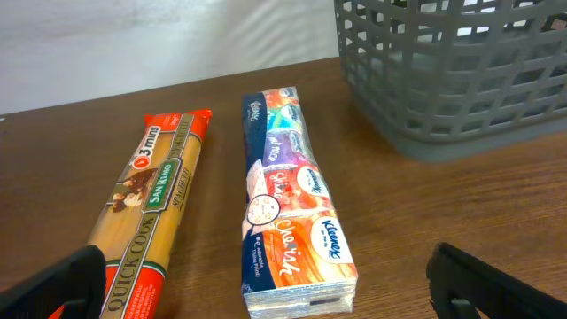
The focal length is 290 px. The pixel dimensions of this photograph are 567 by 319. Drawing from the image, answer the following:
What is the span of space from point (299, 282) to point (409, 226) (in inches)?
5.30

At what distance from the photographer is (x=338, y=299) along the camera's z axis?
191mm

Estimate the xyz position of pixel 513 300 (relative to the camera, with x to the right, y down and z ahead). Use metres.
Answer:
(0.051, 0.031, 0.063)

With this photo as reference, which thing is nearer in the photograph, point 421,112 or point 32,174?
point 421,112

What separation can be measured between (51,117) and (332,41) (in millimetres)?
541

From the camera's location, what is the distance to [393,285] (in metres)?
0.222

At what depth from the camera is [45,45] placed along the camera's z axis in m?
0.486

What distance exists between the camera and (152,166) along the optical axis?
0.316 meters

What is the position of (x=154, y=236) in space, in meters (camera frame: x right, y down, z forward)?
(-0.109, 0.064, 0.242)

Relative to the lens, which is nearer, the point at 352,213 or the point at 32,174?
the point at 352,213

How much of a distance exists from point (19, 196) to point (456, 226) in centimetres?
49.4

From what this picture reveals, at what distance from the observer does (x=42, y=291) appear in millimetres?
69

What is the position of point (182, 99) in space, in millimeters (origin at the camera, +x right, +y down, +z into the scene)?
(-182, -108, 512)

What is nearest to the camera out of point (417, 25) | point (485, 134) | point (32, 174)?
point (417, 25)

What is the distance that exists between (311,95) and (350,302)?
13.56 inches

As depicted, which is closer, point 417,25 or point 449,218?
point 417,25

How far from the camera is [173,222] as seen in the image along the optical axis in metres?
0.261

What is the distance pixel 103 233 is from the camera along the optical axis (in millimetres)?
256

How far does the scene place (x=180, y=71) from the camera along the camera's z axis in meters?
0.551

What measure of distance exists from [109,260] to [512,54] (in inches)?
14.18

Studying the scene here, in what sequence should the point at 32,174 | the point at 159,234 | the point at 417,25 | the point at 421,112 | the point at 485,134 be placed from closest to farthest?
the point at 417,25
the point at 159,234
the point at 421,112
the point at 485,134
the point at 32,174

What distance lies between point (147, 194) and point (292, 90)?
0.671 feet

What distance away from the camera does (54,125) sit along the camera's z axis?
488mm
